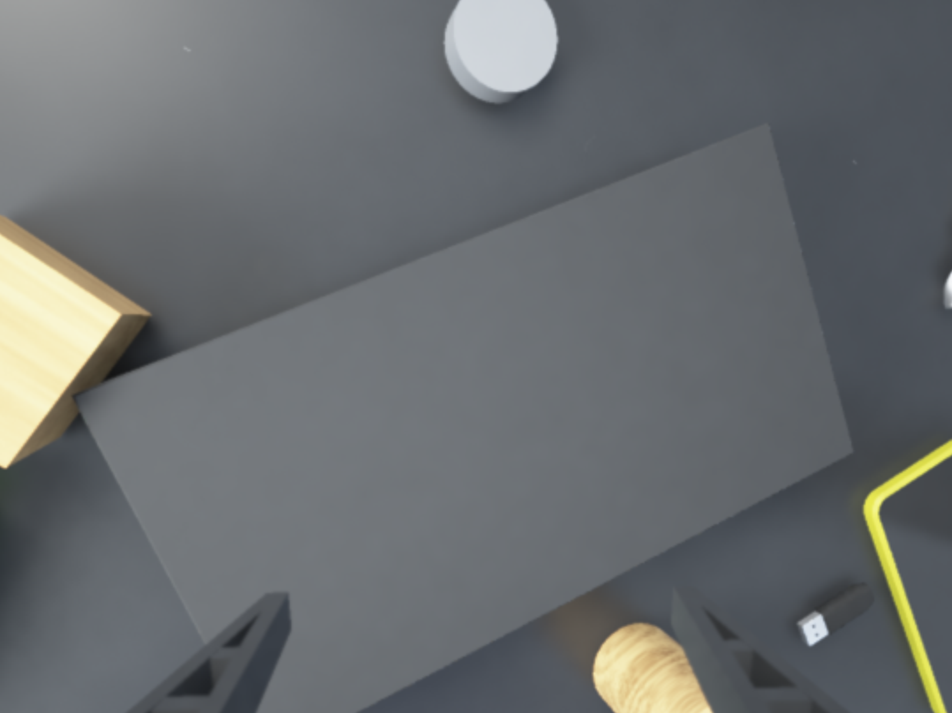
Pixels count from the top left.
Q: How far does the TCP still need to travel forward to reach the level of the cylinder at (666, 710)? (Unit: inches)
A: 4 in
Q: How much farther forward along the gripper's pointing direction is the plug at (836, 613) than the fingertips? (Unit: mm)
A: 193 mm
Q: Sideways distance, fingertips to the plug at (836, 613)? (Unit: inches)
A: 7 in to the right
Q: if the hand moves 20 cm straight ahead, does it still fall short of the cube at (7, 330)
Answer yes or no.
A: no
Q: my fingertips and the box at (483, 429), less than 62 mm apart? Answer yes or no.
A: no
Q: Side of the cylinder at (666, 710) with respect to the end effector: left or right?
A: right
